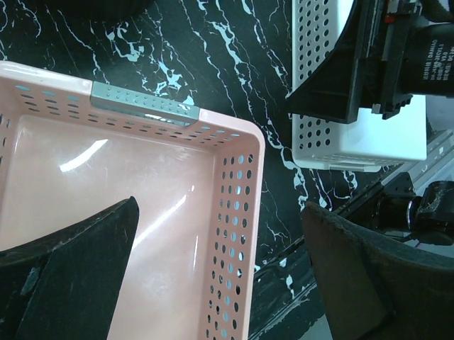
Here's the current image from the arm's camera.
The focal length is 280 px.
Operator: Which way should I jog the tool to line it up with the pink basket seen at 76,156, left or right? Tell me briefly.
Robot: Should be left.
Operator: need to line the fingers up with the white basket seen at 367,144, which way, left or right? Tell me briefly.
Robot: Easy: right.
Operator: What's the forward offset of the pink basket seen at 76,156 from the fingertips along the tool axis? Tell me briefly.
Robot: Looks like 9.5 centimetres.
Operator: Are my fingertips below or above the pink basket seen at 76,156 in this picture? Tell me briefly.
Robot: In the picture, the fingertips are below the pink basket seen at 76,156.
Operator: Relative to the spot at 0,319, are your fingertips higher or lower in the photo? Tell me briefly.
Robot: The fingertips are higher in the photo.
